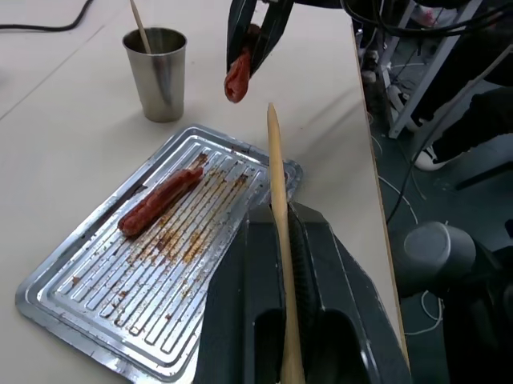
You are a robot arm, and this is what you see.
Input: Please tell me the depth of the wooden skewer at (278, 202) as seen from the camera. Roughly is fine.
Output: 10 cm
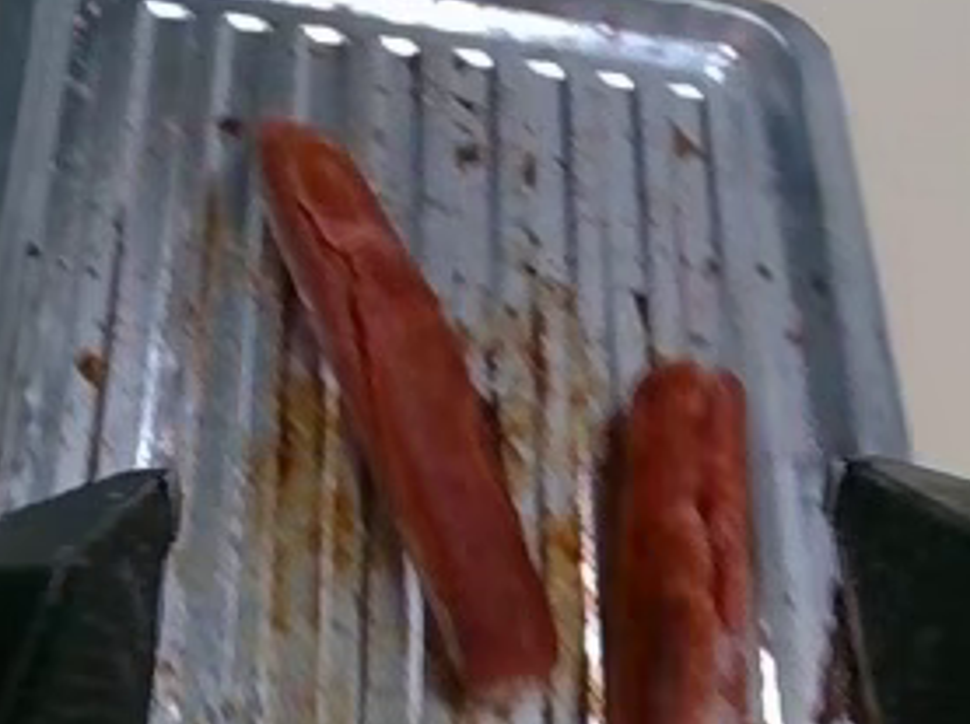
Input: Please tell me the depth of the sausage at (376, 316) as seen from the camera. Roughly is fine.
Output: 19 cm
